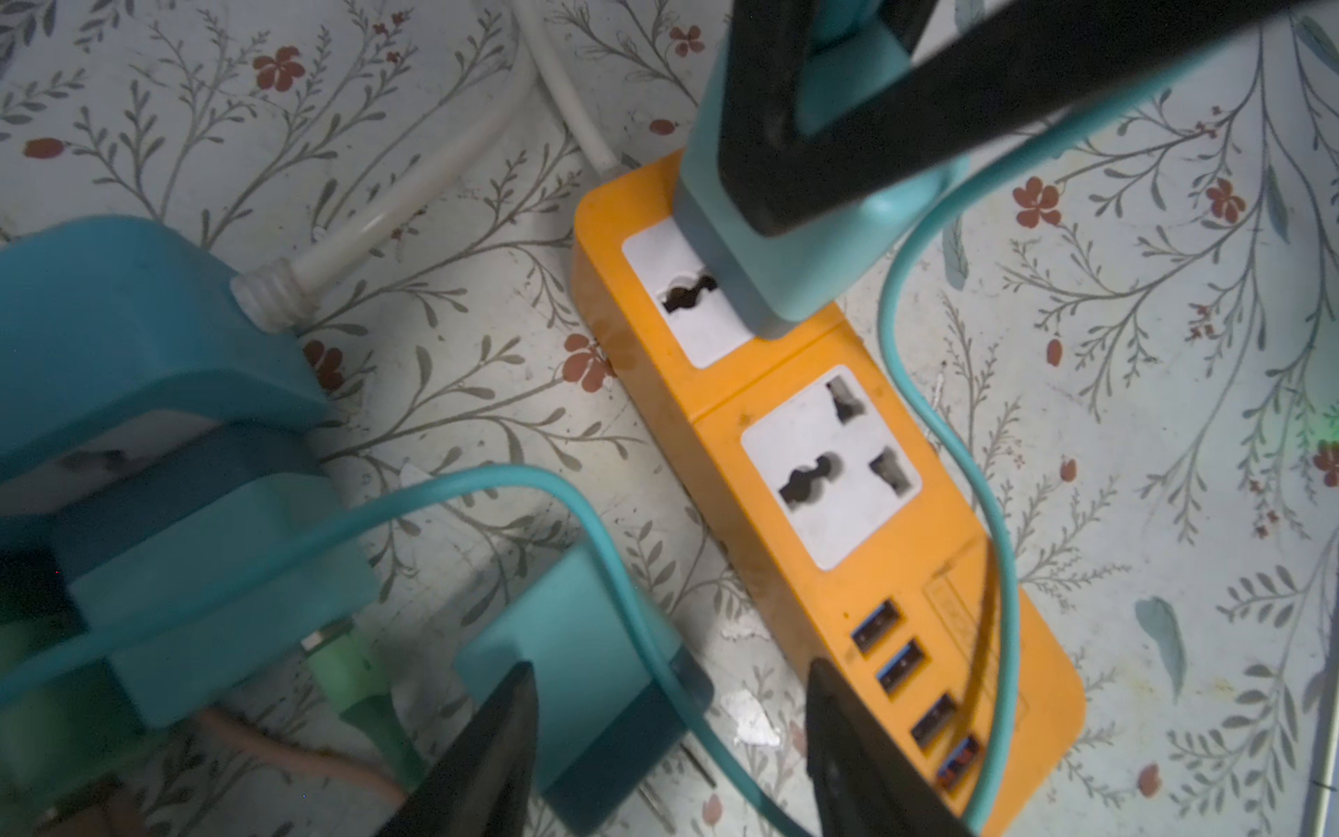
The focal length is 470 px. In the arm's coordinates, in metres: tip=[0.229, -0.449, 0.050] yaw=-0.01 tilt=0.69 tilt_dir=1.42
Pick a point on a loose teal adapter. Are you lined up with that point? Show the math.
Loose teal adapter: pixel (559, 636)
Where the gripper would land, going straight down: (667, 676)
Error right in the picture: about -0.023 m
Error up in the picture: about 0.008 m
Picture right, in the arm's axes = (cos(yaw), sin(yaw)) = (cos(-0.01), sin(-0.01)) = (1.000, -0.010)
Picture up, in the arm's axes = (-sin(yaw), cos(yaw)) = (0.010, 1.000)
Move = error right * picture right + error up * picture up = -0.023 * (1.000, -0.010) + 0.008 * (0.010, 1.000) = (-0.023, 0.008) m
Goal = tip + move = (0.229, -0.449) + (-0.023, 0.008) = (0.206, -0.441) m
Length of the move = sqrt((-0.023)^2 + 0.008^2) = 0.024 m
Lined up (within 0.02 m)? 0.024 >= 0.02, so no
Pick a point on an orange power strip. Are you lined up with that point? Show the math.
Orange power strip: pixel (730, 427)
Where the gripper would land, going straight down: (667, 676)
Error right in the picture: about 0.013 m
Error up in the picture: about 0.050 m
Picture right, in the arm's axes = (cos(yaw), sin(yaw)) = (cos(-0.01), sin(-0.01)) = (1.000, -0.010)
Picture up, in the arm's axes = (-sin(yaw), cos(yaw)) = (0.010, 1.000)
Move = error right * picture right + error up * picture up = 0.013 * (1.000, -0.010) + 0.050 * (0.010, 1.000) = (0.013, 0.050) m
Goal = tip + move = (0.229, -0.449) + (0.013, 0.050) = (0.242, -0.399) m
Length of the move = sqrt(0.013^2 + 0.050^2) = 0.052 m
Lined up (within 0.02 m)? 0.052 >= 0.02, so no
